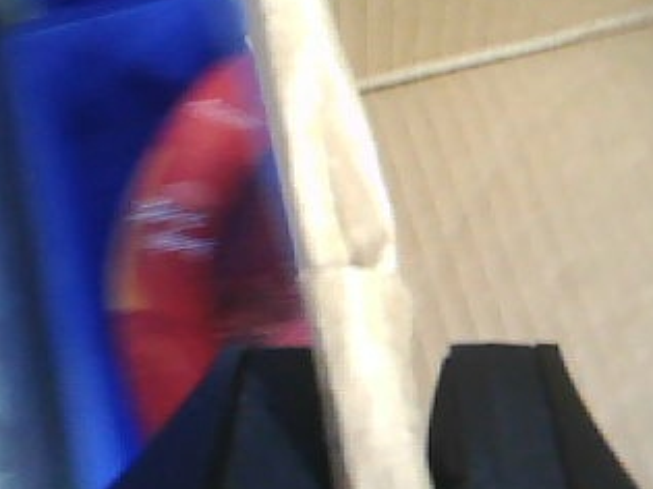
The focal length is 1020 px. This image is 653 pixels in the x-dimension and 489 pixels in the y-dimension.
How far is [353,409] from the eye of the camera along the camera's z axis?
0.092 m

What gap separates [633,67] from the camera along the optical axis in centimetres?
33.4

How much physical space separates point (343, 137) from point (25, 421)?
0.769 feet

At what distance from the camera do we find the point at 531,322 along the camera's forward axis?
0.305m

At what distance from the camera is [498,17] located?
1.033 feet

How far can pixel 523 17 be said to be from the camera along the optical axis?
12.57 inches

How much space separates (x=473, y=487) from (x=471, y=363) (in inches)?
0.64

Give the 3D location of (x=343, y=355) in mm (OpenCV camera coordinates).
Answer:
(2, 10, 95)

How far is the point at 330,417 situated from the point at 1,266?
0.858 feet

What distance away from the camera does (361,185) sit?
0.346ft

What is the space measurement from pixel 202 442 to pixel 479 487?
2.4 centimetres

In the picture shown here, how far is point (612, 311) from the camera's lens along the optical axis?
30.6cm

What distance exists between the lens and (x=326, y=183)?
10.4cm

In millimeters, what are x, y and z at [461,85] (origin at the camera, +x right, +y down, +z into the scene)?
(44, -52, 332)

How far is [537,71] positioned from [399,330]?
0.249 metres

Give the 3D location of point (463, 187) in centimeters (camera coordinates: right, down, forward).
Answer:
(4.3, -1.8, 32.1)

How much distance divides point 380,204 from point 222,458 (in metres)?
0.031

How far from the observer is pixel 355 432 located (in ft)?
0.297
